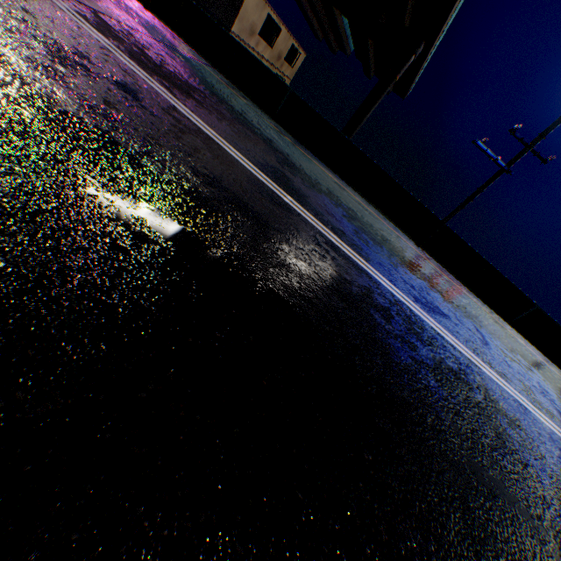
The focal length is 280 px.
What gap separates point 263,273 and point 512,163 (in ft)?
38.5

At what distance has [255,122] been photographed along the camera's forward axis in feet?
30.9

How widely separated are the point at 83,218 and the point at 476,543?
4.31m

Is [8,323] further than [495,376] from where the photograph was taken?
No

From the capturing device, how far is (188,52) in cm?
1103

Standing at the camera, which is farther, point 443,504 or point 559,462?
point 559,462

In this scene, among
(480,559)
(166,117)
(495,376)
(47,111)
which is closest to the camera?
(480,559)

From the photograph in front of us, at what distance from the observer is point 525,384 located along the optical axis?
7.21 m

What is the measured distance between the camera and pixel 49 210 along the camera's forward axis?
6.98 feet

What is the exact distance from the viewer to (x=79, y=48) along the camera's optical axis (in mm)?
4633

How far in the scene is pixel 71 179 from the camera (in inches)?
98.2

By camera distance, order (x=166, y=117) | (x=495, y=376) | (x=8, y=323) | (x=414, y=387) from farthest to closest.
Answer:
(x=495, y=376) > (x=166, y=117) > (x=414, y=387) > (x=8, y=323)

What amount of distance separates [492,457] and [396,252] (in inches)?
238

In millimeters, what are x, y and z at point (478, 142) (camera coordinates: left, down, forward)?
(-7146, -4991, 10141)

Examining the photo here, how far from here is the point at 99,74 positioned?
4398 millimetres

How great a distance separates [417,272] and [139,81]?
27.6 ft

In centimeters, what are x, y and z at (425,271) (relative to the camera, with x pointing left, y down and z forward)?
(-493, -31, 952)

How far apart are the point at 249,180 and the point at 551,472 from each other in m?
6.95

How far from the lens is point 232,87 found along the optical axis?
11641 mm

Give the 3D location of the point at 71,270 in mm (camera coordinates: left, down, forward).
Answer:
(1423, -69, 1909)

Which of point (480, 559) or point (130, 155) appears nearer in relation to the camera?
point (480, 559)

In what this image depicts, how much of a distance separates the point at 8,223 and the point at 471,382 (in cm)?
644

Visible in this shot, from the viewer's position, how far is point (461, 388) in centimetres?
454
